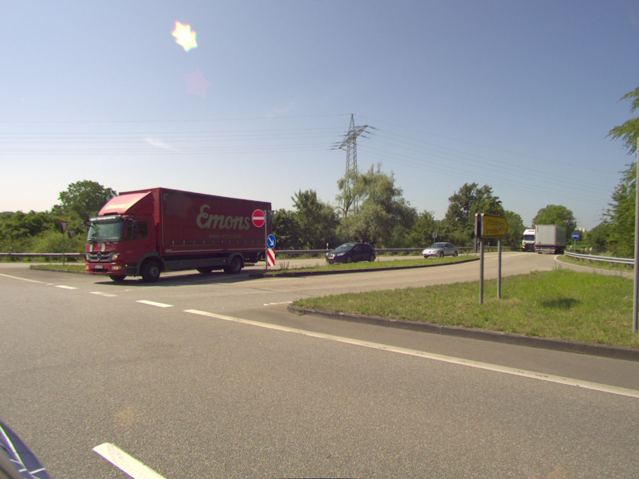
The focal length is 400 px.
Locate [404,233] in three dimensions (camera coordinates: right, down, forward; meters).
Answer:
(10.84, -0.76, 50.87)

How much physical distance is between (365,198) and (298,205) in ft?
40.2

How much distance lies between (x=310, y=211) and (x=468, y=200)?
3900cm

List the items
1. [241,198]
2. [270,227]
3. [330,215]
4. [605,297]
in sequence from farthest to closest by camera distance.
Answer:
1. [330,215]
2. [270,227]
3. [241,198]
4. [605,297]

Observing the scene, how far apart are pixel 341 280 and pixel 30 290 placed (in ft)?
34.0

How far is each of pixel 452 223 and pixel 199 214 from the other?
214 ft

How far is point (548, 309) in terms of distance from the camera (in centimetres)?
751

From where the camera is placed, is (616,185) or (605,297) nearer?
(605,297)

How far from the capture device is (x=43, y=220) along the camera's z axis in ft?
199

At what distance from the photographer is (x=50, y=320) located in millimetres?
7724

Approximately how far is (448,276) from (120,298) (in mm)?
12481

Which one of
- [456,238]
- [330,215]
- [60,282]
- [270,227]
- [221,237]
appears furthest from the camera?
[456,238]

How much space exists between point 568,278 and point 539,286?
275cm

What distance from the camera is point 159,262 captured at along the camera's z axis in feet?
51.7

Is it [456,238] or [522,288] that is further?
[456,238]

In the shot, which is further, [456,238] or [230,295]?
[456,238]

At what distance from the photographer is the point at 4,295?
1162 centimetres

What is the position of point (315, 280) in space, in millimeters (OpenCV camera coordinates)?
(-146, 1537, 15328)

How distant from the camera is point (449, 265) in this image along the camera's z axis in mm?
24336

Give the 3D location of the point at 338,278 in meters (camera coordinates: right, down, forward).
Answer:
(0.79, 1.52, 16.26)

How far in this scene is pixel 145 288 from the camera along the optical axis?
1350 cm

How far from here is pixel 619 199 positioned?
124 ft

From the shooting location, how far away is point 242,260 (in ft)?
65.6
